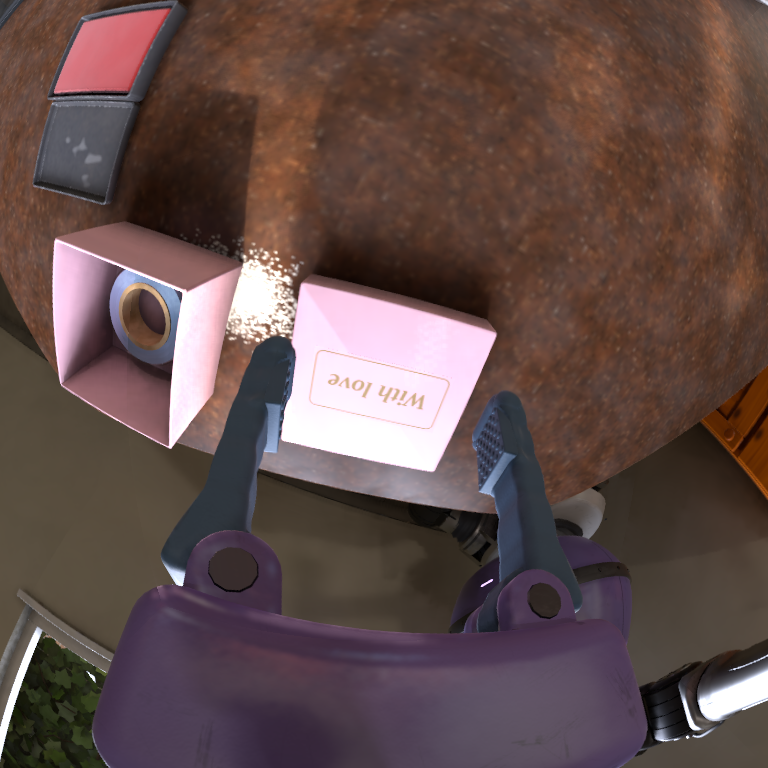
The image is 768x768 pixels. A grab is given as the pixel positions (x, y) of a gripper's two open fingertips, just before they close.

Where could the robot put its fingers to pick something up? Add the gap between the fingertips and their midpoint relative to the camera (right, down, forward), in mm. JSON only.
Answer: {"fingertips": [[151, 281], [166, 220]], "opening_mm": 35, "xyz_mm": [-118, -69, 134]}

